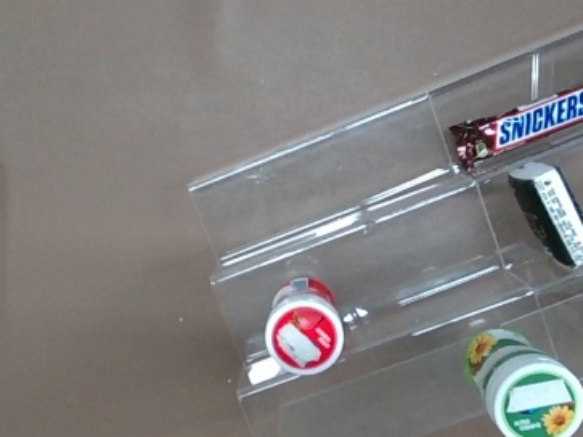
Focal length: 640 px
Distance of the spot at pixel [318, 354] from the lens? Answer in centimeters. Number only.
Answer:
40.2
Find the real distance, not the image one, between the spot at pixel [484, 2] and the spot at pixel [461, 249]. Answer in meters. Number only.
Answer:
0.215
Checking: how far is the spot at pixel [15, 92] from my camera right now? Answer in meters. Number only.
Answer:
0.579
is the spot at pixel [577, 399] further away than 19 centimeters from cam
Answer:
yes
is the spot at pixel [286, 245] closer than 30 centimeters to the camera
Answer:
no
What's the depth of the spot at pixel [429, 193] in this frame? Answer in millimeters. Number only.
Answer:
568
